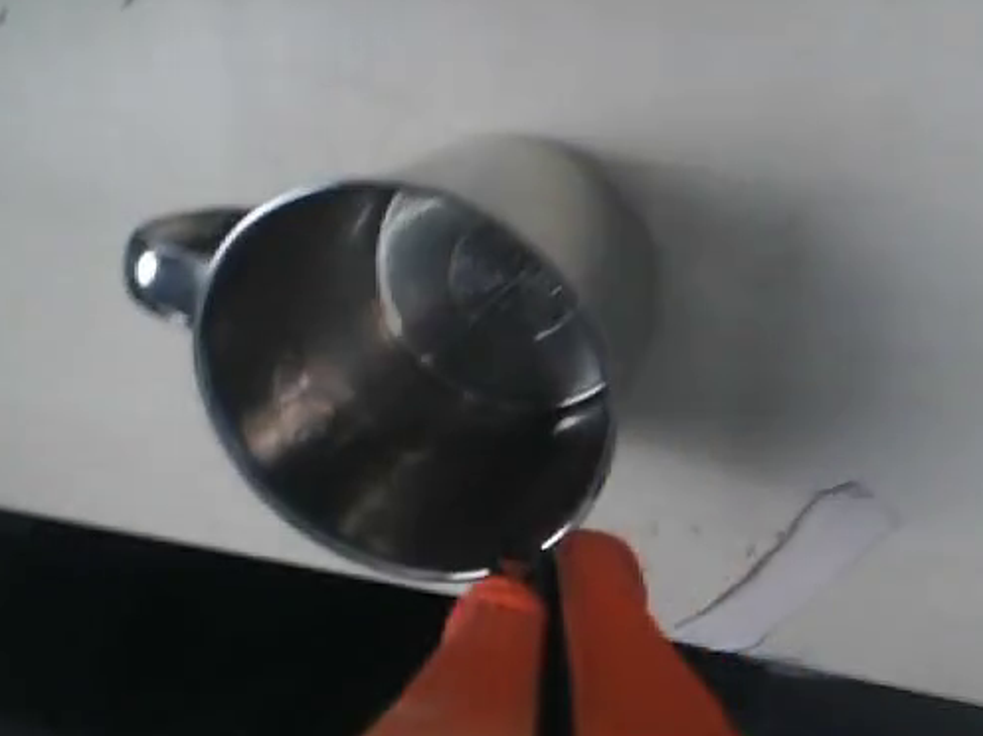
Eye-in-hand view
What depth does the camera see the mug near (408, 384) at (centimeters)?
24.9
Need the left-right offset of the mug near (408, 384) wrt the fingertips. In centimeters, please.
left by 3.7
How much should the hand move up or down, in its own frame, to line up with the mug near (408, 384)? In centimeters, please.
down by 2.3
